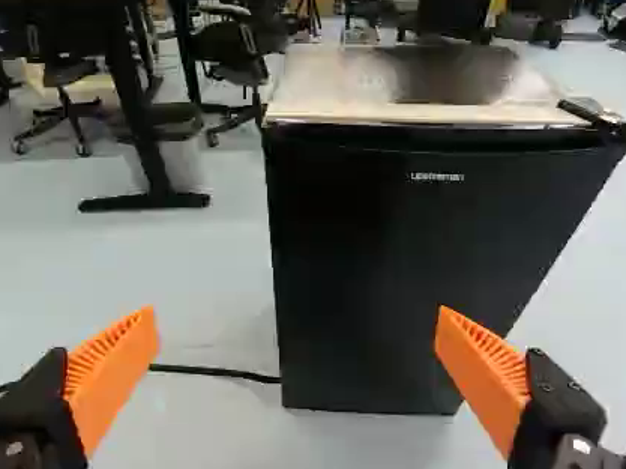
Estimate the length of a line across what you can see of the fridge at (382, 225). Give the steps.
True span: about 45.2 cm
Edges: (269, 225), (577, 225)
Span in pixels = 577 - 269 = 308 px
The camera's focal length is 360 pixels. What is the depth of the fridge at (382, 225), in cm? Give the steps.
Distance = focal length * true span / span in pixels = 360 * 45.2 / 308 = 52.8 cm
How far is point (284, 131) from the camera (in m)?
0.464
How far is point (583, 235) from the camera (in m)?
1.489
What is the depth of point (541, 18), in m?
3.376
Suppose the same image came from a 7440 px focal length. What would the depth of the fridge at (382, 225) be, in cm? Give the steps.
Distance = focal length * true span / span in pixels = 7440 * 45.2 / 308 = 1091.8 cm
